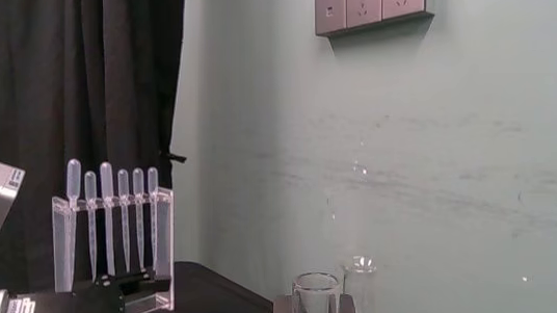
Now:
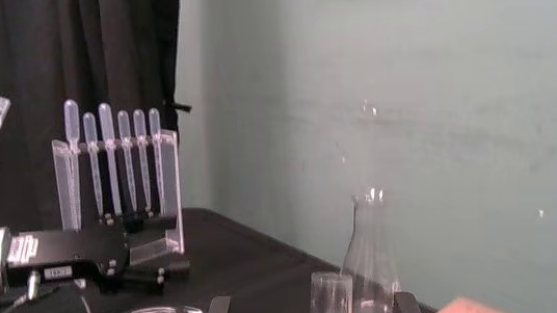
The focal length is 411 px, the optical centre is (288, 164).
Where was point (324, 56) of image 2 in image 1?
[317, 117]
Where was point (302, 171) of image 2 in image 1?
[293, 226]
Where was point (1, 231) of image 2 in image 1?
[0, 294]
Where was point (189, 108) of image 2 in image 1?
[184, 159]
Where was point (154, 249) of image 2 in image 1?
[144, 305]
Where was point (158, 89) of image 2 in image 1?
[155, 141]
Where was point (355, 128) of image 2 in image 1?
[346, 187]
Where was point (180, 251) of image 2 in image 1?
[169, 308]
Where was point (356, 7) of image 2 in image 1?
[349, 74]
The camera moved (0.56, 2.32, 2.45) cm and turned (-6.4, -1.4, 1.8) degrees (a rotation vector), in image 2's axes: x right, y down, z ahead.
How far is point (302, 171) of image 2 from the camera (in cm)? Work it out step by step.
In image 1: (293, 226)
Lens distortion: small
With the camera's turn undone = (293, 226) rotated by (6.4, 1.4, -1.8) degrees = (304, 179)
Parallax in y = 179 − 171 = 8 px, too small to triangulate
Estimated depth ≈ 100.1 cm
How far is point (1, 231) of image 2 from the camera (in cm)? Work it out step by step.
In image 1: (0, 294)
Lens distortion: small
With the camera's turn undone = (0, 294) rotated by (6.4, 1.4, -1.8) degrees = (26, 252)
Parallax in x = 26 − 1 = 25 px
Pixels from centre = 26 − 288 = -262 px
Depth = (focal length × move right − pixels from centre × move ahead) / parallax = (411 × 0.56 − (-262) × 2.45) / 25 = (230.16 − (-641.9)) / 25 = 872.06 / 25 = 34.9 cm
